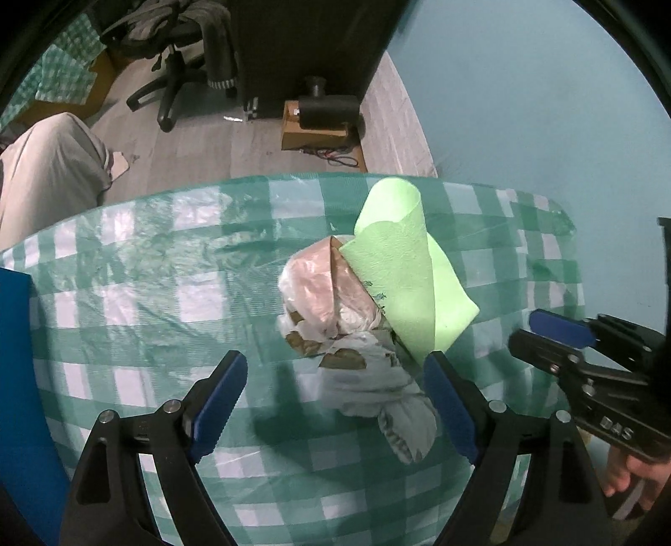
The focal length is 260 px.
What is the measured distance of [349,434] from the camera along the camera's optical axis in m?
0.16

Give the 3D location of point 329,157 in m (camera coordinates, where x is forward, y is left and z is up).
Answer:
(0.922, 0.018, 0.489)

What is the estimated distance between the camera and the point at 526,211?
21.1 centimetres

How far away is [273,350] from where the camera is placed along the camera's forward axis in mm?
153

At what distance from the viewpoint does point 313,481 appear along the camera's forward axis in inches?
5.76

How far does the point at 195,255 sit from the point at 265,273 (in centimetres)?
4.9

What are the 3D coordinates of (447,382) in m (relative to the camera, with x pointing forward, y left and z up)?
(0.085, -0.043, -0.037)

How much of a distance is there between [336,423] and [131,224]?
201mm

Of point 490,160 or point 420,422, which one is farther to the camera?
point 490,160

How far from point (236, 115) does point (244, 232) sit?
1.05 meters

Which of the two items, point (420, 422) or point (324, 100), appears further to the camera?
point (324, 100)

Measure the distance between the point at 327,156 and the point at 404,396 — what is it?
96.8cm

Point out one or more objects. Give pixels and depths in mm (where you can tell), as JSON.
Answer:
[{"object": "office chair", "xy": [176, 80]}, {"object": "cardboard box", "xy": [319, 135], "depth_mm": 832}]

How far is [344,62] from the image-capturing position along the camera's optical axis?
62.2cm

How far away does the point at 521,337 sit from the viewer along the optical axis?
0.13 meters

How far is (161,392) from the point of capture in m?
0.13

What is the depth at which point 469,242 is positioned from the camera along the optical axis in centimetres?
18.8

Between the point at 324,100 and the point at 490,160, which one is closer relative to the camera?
the point at 490,160
